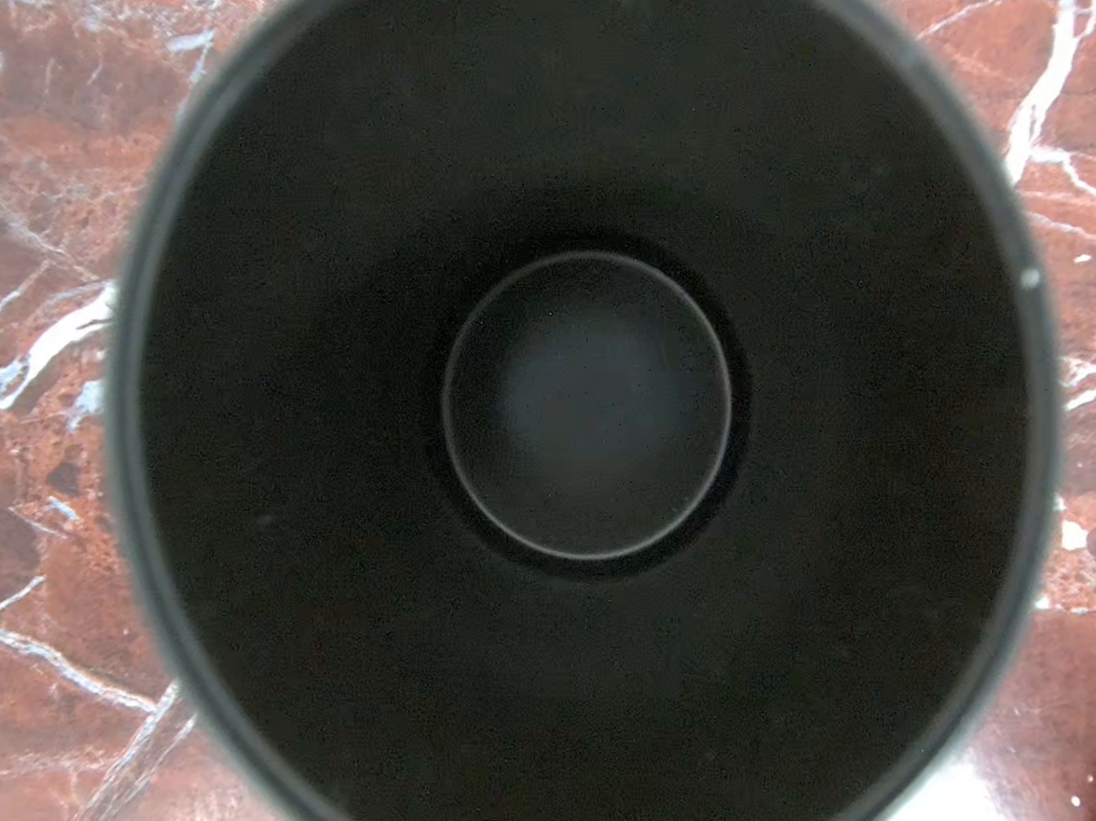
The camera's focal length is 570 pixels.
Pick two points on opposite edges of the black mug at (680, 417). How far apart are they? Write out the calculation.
Physical size ≈ 7.9 cm
Edge pixels: (110, 414), (1058, 419)
Size in pixels = √((1058 - 110)² + (419 - 414)²) = 948 px
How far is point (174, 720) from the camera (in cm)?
15.2
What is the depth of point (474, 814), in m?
0.06
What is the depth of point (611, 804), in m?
0.06
